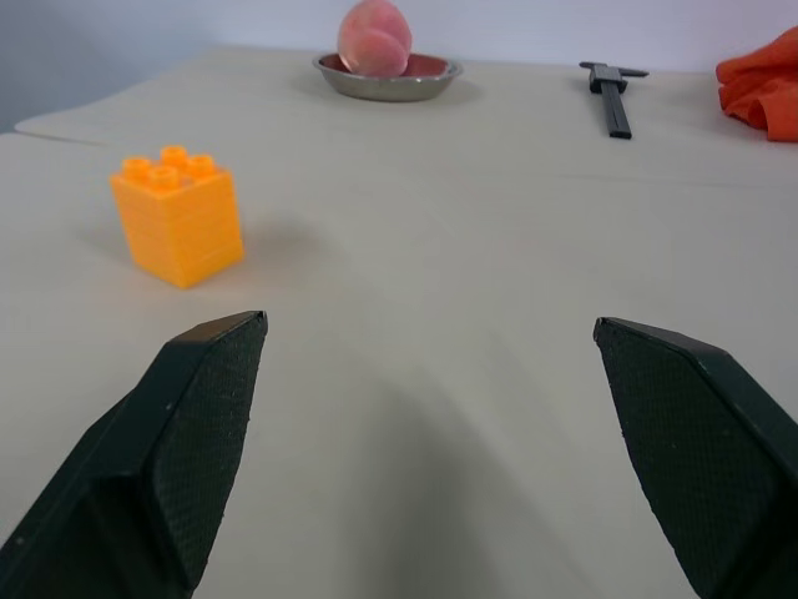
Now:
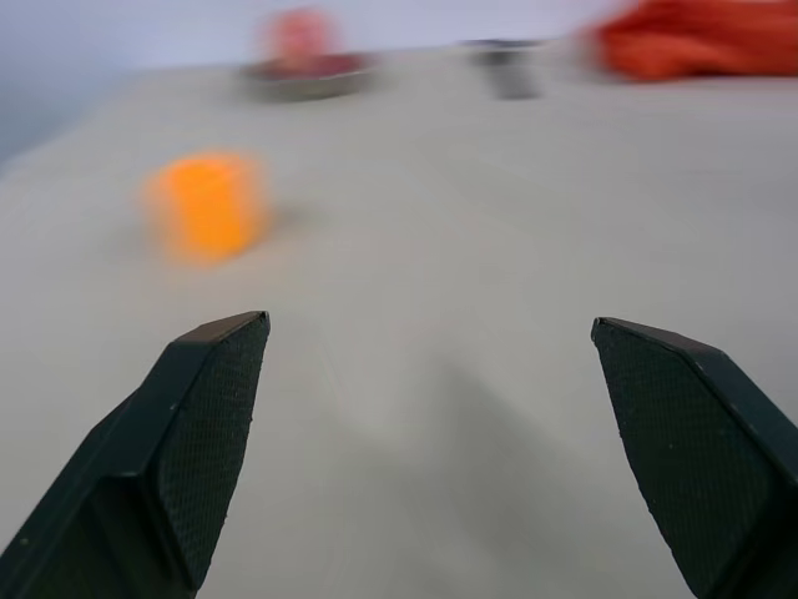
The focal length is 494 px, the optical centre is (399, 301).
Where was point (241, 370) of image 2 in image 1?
on the gripper
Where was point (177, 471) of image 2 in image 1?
on the gripper
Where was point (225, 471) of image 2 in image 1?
on the gripper
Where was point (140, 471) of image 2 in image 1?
on the gripper
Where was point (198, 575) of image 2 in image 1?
on the gripper
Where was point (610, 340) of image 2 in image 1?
on the gripper
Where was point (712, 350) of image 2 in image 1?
on the gripper
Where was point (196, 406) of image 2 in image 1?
on the gripper
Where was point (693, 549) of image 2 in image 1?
on the gripper
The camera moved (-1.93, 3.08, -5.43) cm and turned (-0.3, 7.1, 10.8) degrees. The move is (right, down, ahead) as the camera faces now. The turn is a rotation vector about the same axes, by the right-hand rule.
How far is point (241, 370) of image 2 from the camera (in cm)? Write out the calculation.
Match in image 1: it moves with the camera, so can't triangulate
Estimated depth ≈ 8.6 cm
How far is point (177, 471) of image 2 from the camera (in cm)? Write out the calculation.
Match in image 1: it moves with the camera, so can't triangulate
Estimated depth ≈ 6.2 cm
